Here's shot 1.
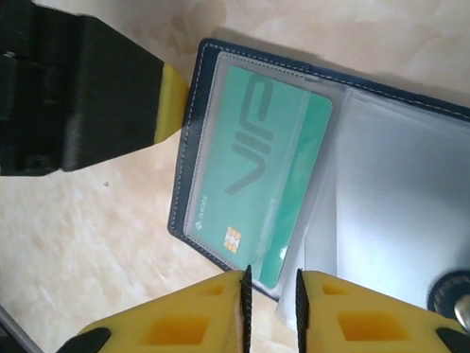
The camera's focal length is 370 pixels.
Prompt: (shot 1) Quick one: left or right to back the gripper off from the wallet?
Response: left

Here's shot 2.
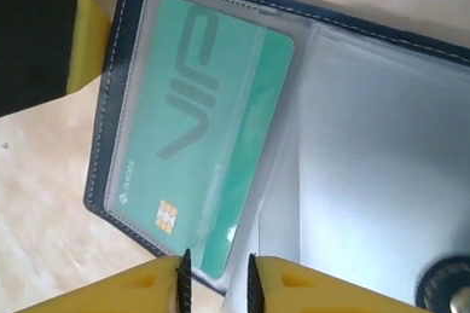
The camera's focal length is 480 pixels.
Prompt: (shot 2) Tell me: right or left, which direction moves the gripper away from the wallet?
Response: left

